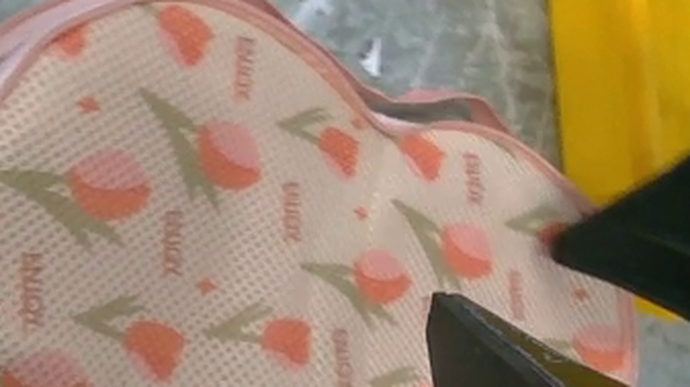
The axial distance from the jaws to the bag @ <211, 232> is 87 mm.
